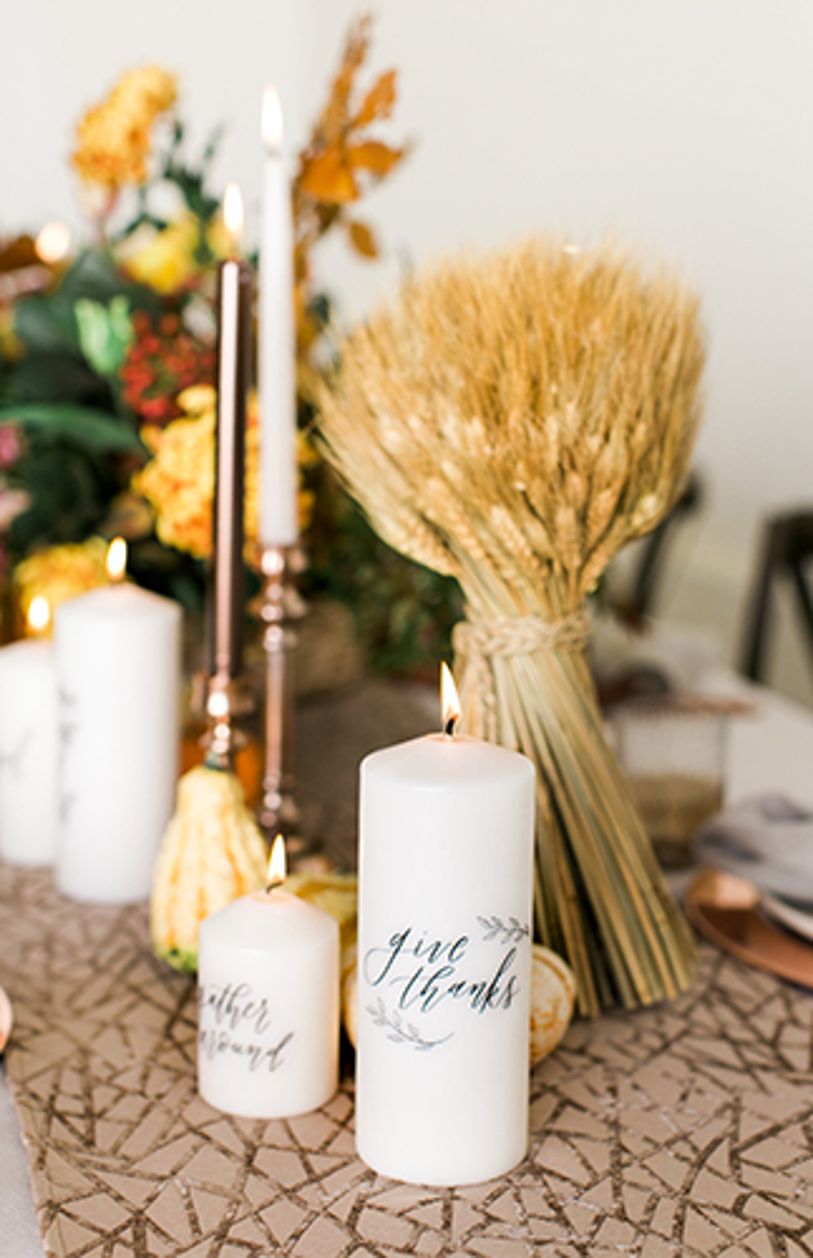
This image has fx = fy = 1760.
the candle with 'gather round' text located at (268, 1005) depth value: 81 centimetres
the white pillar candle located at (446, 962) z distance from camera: 76 centimetres
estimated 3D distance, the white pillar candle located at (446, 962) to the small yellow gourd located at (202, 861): 21 centimetres
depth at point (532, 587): 89 centimetres
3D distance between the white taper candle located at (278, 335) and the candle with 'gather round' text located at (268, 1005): 39 centimetres
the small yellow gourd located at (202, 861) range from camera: 93 centimetres
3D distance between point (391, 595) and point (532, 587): 31 centimetres
